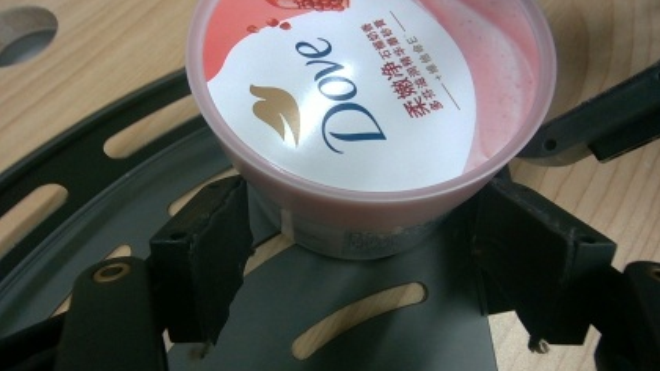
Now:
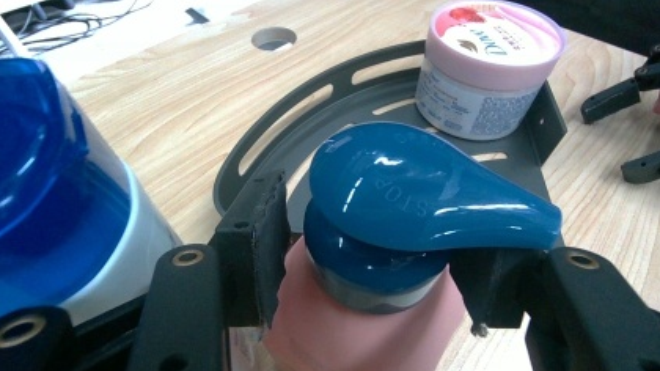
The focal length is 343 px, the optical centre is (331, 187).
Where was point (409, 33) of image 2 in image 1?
out of view
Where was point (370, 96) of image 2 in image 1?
[169, 165]
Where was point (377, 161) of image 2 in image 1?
out of view
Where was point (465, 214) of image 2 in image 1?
out of view
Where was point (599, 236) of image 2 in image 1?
out of view
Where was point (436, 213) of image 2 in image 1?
out of view
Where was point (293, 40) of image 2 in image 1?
[55, 33]
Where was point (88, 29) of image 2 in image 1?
out of view
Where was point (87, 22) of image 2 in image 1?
out of view
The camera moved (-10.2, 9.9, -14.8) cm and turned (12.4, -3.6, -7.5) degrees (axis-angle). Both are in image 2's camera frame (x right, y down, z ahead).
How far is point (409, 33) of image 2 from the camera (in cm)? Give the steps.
Match in image 1: out of view, so can't triangulate
Estimated depth ~ 38.5 cm
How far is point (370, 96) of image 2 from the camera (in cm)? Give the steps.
Match in image 1: (169, 165)
Lens distortion: small
Without the rotation = (169, 165) rotated by (-12.4, 3.6, 7.5) degrees = (193, 220)
Shift in x = 193 - 370 = -177 px
Pixels from centre = 193 - 331 = -138 px
Depth = (focal length * move right - pixels from centre * move ahead) / shift = (343 * (-10.2) - (-138) * (-14.8)) / (-177) = (-3498.6 - 2042.4) / (-177) = -5541 / (-177) = 31.3 cm
